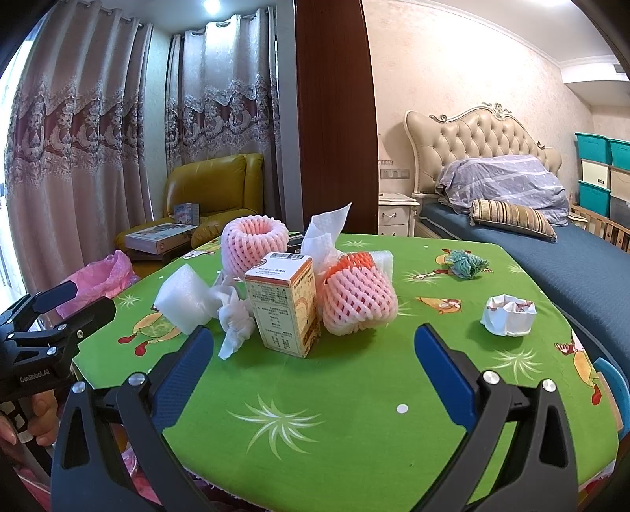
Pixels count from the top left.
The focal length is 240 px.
Please say whether the carton at (281, 303) appears left or right of the crumpled paper cup in the photo. Return JSON. -> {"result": "left"}
Does the carton at (281, 303) span more than 20cm in width? Return JSON. -> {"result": false}
